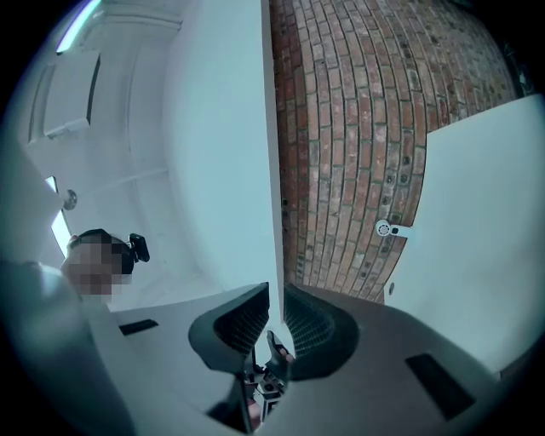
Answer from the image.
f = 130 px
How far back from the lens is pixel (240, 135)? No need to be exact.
Pixel (240, 135) sits about 57cm away.
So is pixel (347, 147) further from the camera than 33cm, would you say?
yes
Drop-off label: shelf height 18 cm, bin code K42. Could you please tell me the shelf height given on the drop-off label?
The shelf height on the label is 18 cm.
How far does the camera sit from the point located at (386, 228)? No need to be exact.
Its depth is about 43cm.
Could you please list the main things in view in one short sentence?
In view are a brick wall, white panels, black gripper fingers, a small white object with a round end, and a person with a blurred face.
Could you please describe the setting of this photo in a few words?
An indoor room, seen sideways
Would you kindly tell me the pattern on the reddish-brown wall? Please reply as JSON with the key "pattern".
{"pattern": "brick"}
